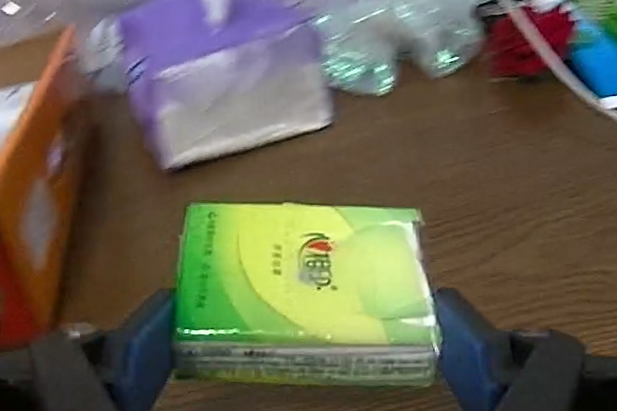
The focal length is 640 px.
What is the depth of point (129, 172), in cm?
34.8
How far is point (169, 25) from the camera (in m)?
0.343
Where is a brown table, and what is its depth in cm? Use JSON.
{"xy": [562, 220], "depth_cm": 25.4}
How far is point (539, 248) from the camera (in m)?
0.242
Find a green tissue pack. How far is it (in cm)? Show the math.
Pixel: (302, 288)
Edge pixels: (175, 289), (432, 298)
Size in the image = sqrt((432 - 175)^2 + (298 - 289)^2) = 257 px
Physical size ≈ 5.5 cm
Distance = focal length * physical size / size in the image = 640 * 5.5 / 257 = 13.7 cm
